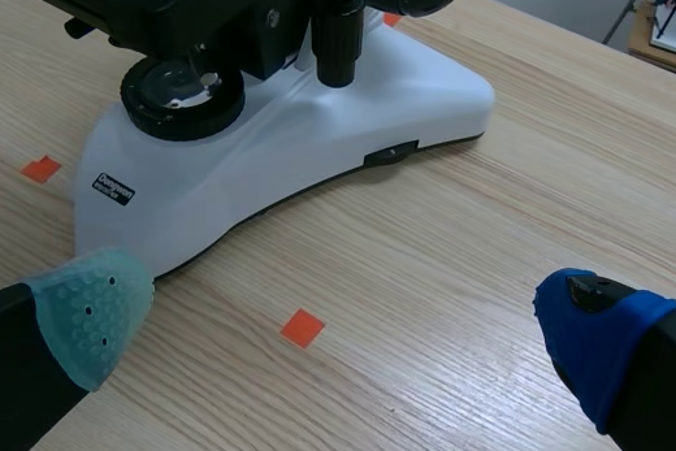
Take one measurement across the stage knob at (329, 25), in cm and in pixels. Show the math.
True span ≈ 2.6 cm
Edge pixels: (310, 24), (361, 27)
Span in pixels = √((361 − 310)² + (27 − 24)²) = 51 px
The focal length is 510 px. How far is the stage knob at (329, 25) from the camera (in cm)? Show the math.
Distance from the camera = focal length × true span ÷ span in pixels = 510 × 2.6 ÷ 51 = 26.0 cm
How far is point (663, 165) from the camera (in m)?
0.398
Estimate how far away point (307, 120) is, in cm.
30.5
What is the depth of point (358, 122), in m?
0.324
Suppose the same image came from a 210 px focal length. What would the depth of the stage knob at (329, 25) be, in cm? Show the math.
Distance from the camera = focal length × true span ÷ span in pixels = 210 × 2.6 ÷ 51 = 10.7 cm
